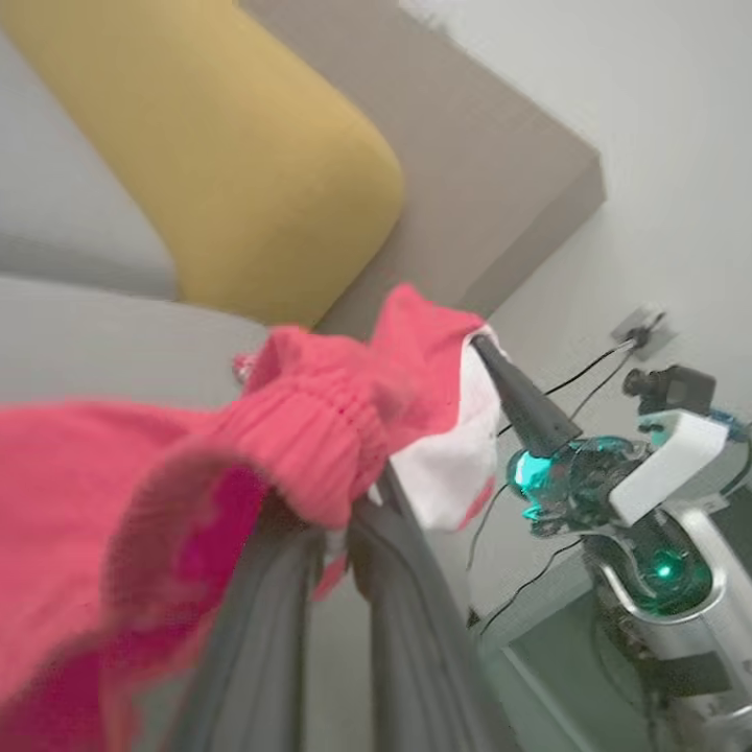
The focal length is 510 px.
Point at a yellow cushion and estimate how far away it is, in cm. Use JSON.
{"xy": [255, 168], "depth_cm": 74.4}
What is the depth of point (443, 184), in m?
0.91
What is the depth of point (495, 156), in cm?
87.0
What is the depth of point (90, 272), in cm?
69.8
